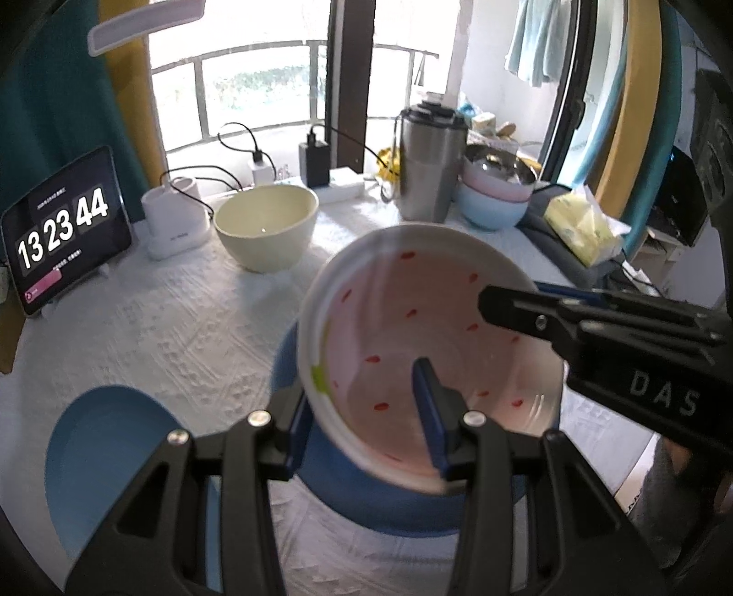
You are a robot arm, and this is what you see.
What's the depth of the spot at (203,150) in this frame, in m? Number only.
1.418
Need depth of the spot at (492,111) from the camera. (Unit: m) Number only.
1.914
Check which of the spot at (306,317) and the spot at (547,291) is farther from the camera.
spot at (547,291)
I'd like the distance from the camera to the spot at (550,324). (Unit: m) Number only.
0.084
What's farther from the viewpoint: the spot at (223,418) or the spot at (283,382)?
spot at (223,418)
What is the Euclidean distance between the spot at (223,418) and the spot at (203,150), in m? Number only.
1.854
